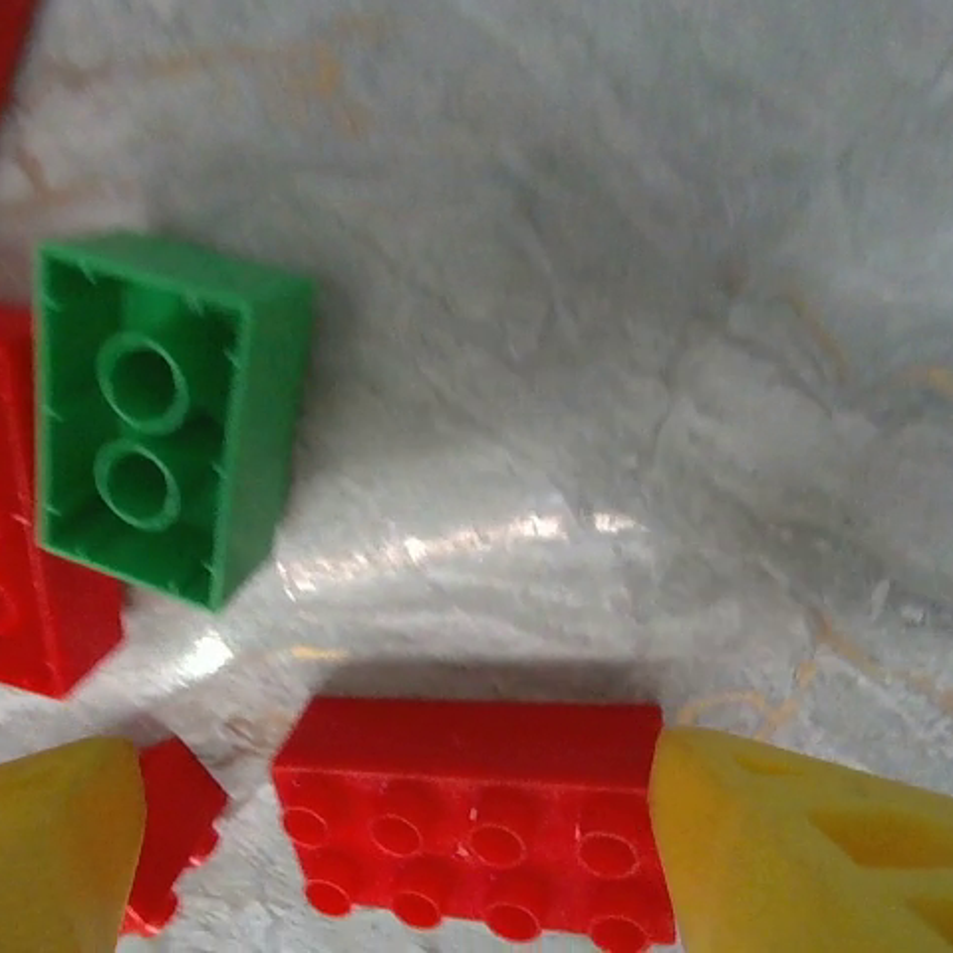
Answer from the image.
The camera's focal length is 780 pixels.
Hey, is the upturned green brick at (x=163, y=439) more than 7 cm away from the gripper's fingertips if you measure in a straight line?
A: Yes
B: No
B
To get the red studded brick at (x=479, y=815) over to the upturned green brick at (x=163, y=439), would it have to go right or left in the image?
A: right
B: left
B
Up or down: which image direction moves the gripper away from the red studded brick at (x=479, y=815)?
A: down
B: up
B
